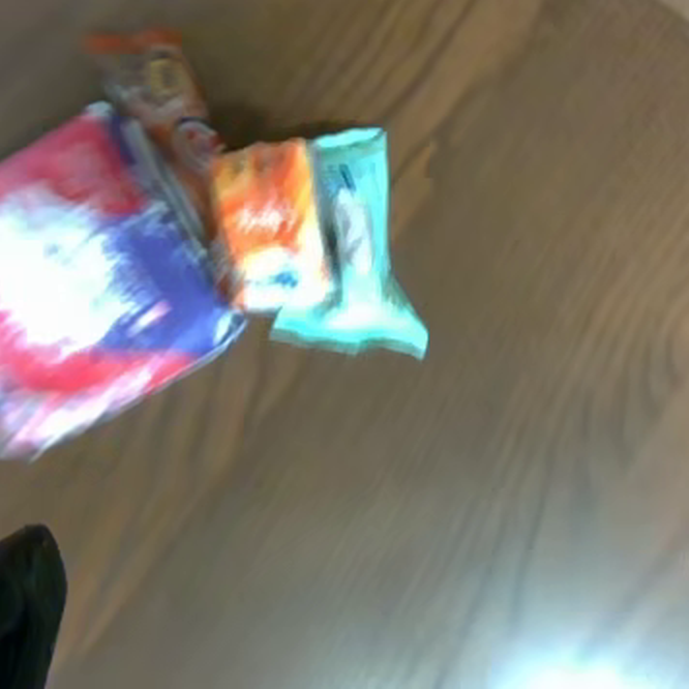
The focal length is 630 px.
Say the depth of the small orange packet at (262, 175). (in m) Return JSON.
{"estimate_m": 0.301}
In the left-right direction, how far is the small orange packet at (262, 175) from the fingers? (in m) Return JSON. Positive means right.
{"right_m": -0.049}
